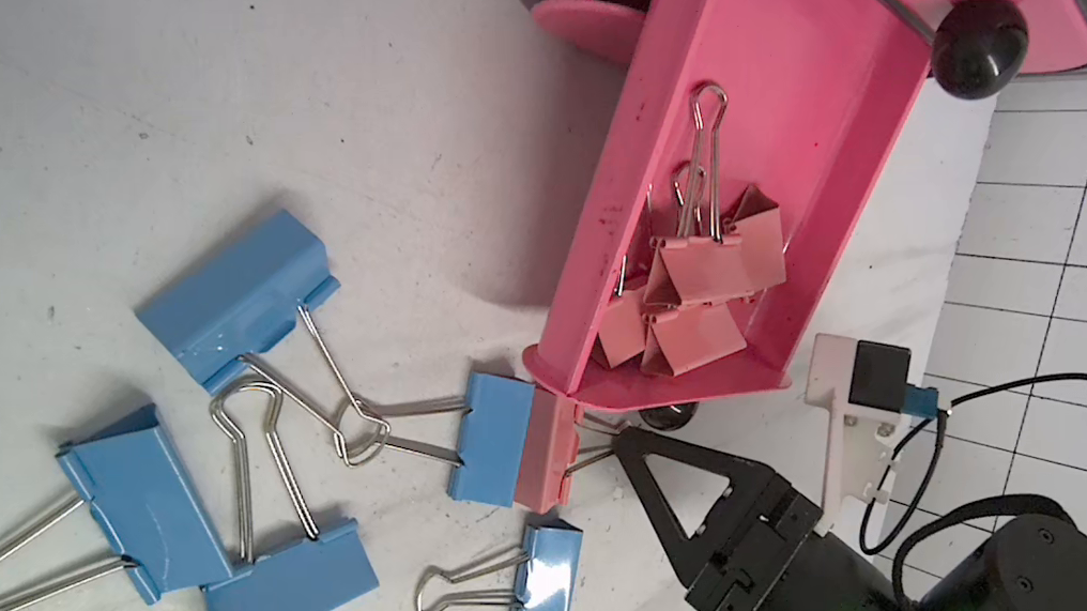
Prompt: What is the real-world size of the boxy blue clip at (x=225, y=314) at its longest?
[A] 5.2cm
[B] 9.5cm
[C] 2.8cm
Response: [A]

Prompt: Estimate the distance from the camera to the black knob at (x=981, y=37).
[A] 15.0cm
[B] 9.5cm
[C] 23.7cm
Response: [C]

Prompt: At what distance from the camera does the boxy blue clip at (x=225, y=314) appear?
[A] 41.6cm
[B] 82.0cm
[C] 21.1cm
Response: [C]

